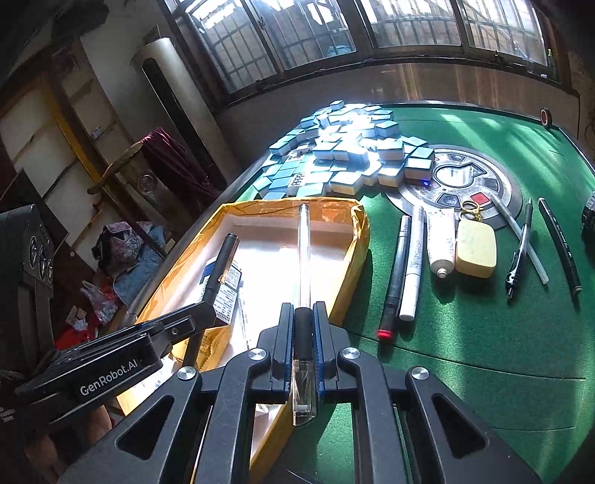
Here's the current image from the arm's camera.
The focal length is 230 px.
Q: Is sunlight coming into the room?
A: Yes, through the windows.
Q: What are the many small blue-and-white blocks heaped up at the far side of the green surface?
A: They look like mahjong tiles.
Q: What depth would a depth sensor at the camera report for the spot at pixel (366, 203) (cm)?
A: ~30.3 cm.
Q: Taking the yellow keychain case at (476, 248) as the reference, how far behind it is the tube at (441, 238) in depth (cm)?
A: ~3.2 cm.
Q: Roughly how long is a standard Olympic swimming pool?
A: A standard Olympic swimming pool is 50 metres long.
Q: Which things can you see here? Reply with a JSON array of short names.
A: ["green table", "mahjong tiles", "yellow-edged box", "pens", "marker with red tip", "white squeeze tube", "pale yellow case with a metal ring", "black gripper", "windows", "pile of clothes"]
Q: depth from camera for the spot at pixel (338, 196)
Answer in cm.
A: ~33.7 cm.
